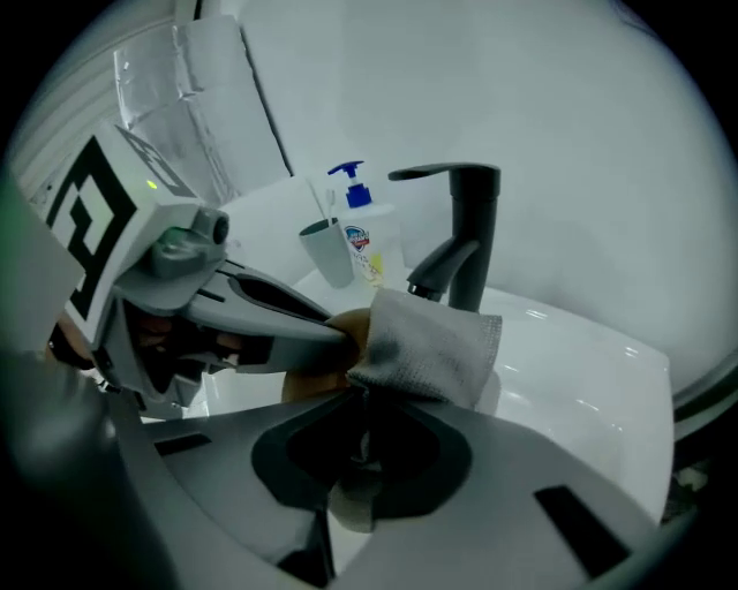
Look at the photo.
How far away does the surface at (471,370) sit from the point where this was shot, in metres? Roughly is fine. 0.09 m
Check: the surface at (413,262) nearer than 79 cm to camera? yes
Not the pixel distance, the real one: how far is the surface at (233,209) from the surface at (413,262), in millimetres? 411 mm
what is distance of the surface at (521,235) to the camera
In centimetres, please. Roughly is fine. 18 cm
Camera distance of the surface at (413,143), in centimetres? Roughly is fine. 20 cm
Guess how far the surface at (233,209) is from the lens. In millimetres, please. 307 mm
